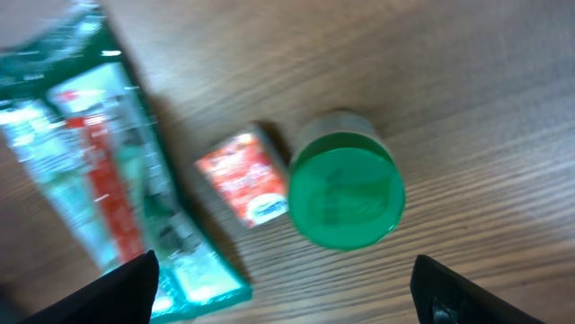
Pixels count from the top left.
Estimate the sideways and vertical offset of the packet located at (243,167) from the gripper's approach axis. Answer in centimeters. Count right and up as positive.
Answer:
(-3.2, -2.6)
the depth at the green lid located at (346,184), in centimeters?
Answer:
15.5
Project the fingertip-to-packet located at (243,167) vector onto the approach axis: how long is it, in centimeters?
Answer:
12.8
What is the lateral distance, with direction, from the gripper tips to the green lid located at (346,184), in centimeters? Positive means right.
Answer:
3.3
